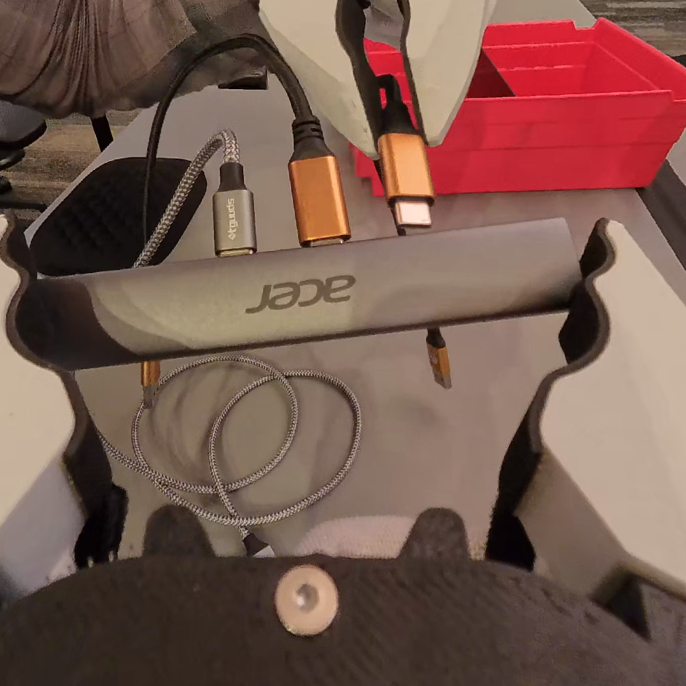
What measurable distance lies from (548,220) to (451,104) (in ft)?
0.123

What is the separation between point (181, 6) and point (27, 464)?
0.956ft

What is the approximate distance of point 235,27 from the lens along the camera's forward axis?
266 mm

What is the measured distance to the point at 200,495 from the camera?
0.299 metres

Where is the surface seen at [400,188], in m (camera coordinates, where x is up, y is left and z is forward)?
(0.038, -0.013, 0.118)

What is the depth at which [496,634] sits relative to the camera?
55mm

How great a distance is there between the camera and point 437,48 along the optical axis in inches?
4.54

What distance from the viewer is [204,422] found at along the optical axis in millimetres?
328

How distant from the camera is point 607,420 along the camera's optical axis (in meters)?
0.079

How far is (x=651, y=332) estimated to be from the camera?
0.305 feet

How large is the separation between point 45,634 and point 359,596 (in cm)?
2.9

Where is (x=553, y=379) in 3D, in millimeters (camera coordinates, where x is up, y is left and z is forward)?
(-4, -32, 84)

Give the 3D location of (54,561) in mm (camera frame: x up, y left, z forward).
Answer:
(-27, 38, 70)

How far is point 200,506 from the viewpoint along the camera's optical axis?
11.67 inches

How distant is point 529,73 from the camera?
578 mm
